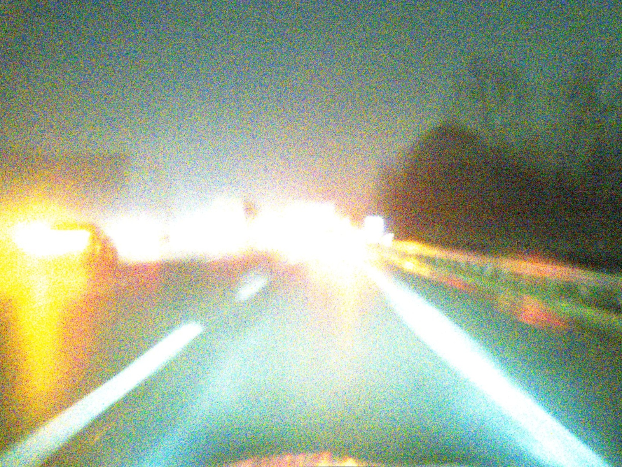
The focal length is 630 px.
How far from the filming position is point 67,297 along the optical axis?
13994mm

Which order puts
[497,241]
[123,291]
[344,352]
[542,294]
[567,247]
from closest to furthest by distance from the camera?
[344,352] → [542,294] → [123,291] → [567,247] → [497,241]

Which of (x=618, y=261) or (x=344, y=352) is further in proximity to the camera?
(x=618, y=261)

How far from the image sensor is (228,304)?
12.7 meters

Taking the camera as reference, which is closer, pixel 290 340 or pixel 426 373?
pixel 426 373

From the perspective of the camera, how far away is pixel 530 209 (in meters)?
26.1

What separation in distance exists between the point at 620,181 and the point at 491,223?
14061mm

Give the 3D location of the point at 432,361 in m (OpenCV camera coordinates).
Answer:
(1.44, 1.44, 7.39)

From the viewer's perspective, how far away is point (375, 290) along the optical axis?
53.3ft

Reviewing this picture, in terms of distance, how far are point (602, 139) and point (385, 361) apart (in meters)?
17.2

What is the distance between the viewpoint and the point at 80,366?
7.10 metres

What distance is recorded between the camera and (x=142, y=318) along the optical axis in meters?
11.0

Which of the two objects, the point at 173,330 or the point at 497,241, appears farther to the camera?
the point at 497,241

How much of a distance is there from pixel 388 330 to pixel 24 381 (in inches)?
207

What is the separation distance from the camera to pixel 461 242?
41.0m

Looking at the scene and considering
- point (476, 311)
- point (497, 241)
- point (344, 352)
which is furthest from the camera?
point (497, 241)

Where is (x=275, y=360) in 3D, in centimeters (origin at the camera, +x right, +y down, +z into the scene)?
(-42, 144, 745)

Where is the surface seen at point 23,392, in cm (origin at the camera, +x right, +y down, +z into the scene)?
(-269, 141, 600)

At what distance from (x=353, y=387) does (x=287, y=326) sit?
12.4 ft

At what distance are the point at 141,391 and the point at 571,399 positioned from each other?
4018mm

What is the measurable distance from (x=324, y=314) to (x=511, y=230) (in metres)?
20.7

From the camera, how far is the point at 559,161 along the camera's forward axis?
25099 mm

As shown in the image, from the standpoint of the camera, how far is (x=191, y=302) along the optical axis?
13.0m
